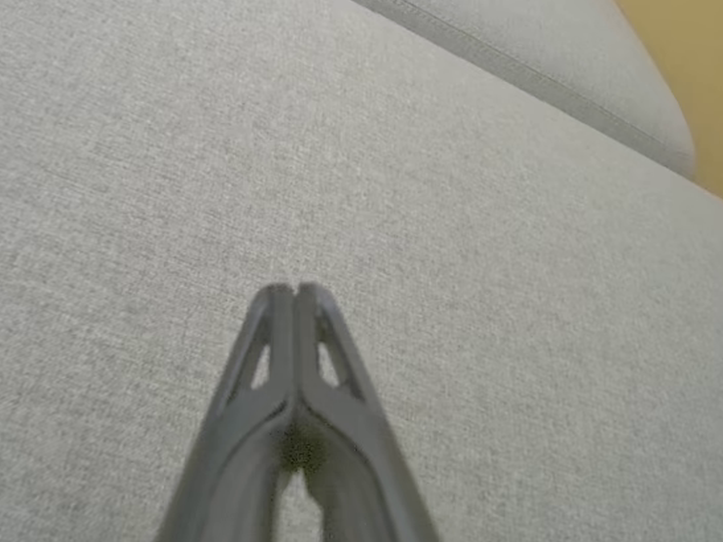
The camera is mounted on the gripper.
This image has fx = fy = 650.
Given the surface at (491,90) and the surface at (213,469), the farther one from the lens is the surface at (491,90).
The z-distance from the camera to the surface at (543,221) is 33 cm.
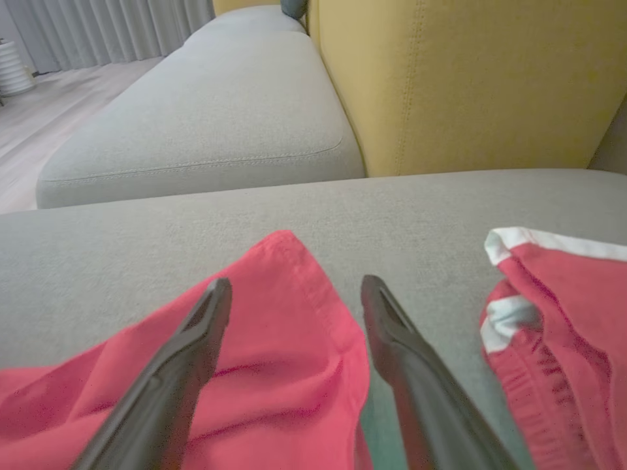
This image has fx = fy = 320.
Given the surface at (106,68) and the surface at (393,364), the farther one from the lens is the surface at (106,68).
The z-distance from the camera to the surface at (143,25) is 305 cm.
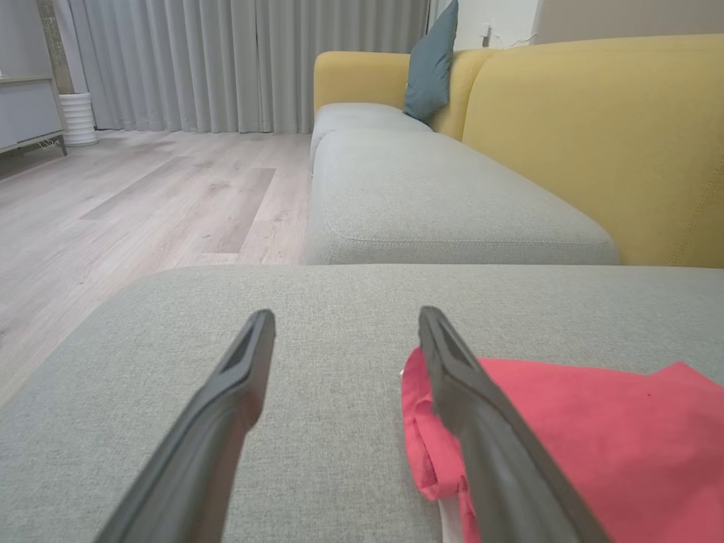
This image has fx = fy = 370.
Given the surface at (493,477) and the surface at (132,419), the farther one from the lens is the surface at (132,419).
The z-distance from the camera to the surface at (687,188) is 61 cm.
